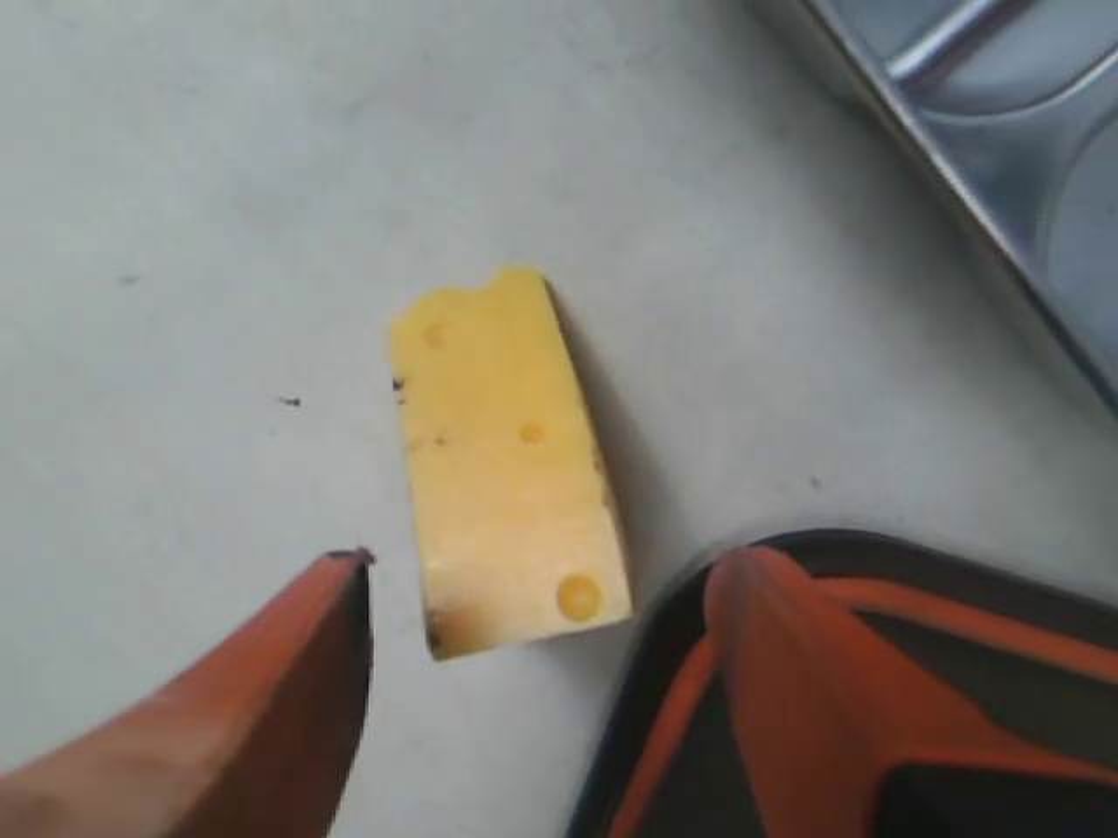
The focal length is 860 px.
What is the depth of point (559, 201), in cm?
16.4
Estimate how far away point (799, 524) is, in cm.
17.9
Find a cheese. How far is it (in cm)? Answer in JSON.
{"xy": [517, 531], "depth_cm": 14.5}
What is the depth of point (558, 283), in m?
0.168
